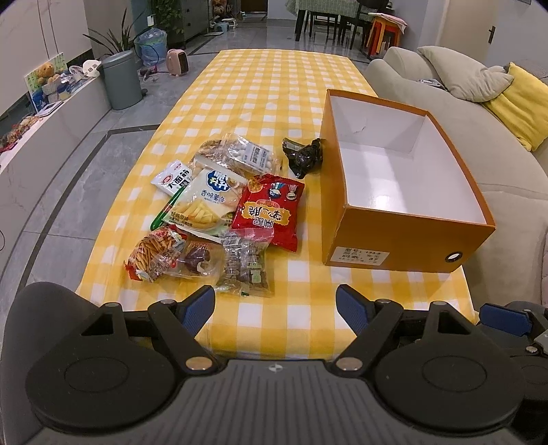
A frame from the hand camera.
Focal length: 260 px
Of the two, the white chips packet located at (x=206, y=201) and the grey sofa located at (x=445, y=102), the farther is the grey sofa.
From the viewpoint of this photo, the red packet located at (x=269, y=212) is 346 millimetres away.
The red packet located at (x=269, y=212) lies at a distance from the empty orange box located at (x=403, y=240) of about 177 millimetres.
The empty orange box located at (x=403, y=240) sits 267 millimetres from the camera.
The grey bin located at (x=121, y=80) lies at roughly 1296 millimetres from the camera.
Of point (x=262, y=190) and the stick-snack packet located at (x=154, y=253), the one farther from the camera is point (x=262, y=190).
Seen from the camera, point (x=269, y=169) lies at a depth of 411 millimetres.
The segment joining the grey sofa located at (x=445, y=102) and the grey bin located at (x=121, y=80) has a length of 1869 millimetres.
